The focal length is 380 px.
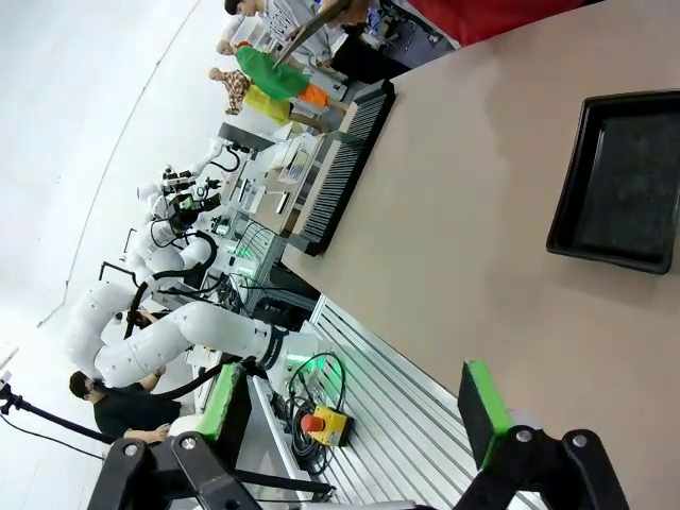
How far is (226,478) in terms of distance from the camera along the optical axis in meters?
0.082

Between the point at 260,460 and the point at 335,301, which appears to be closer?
the point at 335,301

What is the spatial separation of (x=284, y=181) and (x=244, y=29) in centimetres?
339.1

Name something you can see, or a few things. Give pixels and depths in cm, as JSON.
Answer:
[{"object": "tray", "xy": [622, 181], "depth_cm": 29.8}]

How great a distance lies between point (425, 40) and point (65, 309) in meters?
5.705

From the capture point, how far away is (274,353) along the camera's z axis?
100.9 cm

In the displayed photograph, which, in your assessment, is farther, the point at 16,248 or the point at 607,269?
the point at 16,248

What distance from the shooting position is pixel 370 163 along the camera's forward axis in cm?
87.7

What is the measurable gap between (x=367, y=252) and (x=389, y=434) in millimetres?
361

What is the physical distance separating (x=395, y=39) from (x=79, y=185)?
182.08 inches

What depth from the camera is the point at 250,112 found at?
17.061 ft

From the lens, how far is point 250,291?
2.063 metres

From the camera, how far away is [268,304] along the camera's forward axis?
7.783 ft

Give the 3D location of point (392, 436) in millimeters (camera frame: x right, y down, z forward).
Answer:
(99, 334, 683)

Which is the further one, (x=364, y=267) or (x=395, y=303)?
(x=364, y=267)

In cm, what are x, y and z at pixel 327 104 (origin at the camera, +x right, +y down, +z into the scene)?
(-15.5, -180.6, 410.7)

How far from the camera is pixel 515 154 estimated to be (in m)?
0.466

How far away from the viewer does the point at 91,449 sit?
7.998 feet
